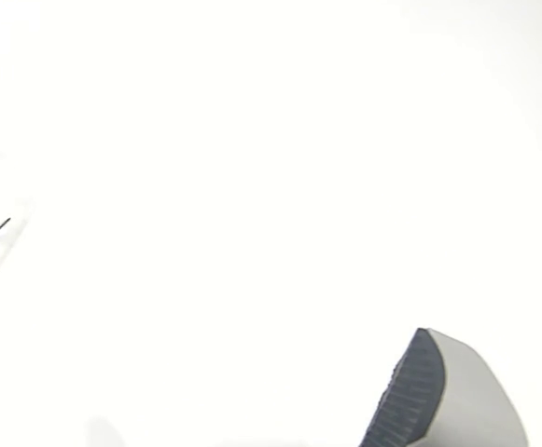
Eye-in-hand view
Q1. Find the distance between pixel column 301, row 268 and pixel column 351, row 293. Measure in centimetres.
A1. ~2.8 centimetres.

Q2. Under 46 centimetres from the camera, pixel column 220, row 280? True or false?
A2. True.

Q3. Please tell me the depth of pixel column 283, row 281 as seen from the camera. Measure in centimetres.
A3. ~23.6 centimetres.

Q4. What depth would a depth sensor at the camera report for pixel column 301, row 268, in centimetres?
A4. ~24.1 centimetres.

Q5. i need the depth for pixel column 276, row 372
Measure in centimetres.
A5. ~20.4 centimetres.

